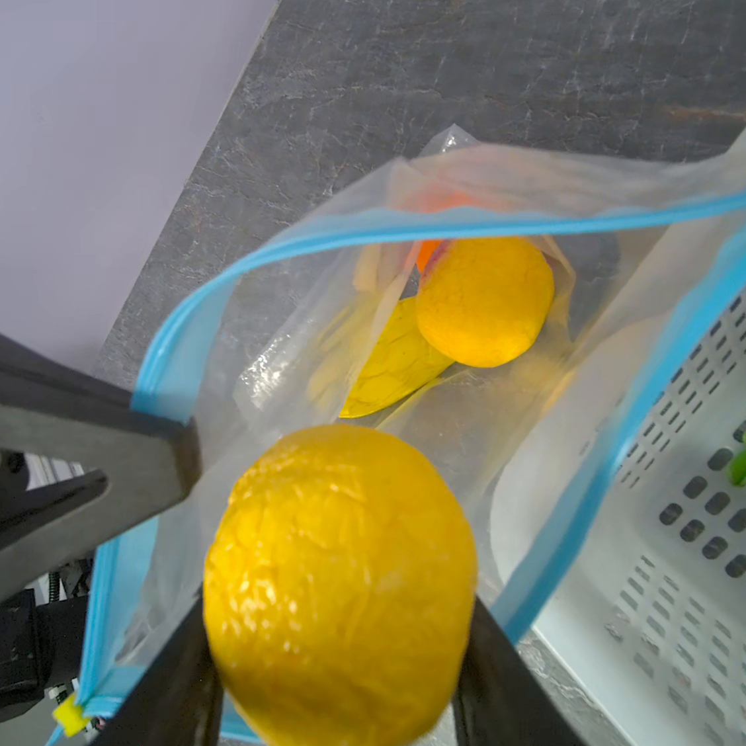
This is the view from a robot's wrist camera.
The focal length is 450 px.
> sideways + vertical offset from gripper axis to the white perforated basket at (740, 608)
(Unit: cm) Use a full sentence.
Move the gripper 17.5 centimetres to the right and 8.7 centimetres down.
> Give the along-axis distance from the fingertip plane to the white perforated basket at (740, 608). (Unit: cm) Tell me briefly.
6.2 centimetres or so.
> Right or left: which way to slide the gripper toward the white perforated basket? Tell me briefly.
Right, as far as I can tell.
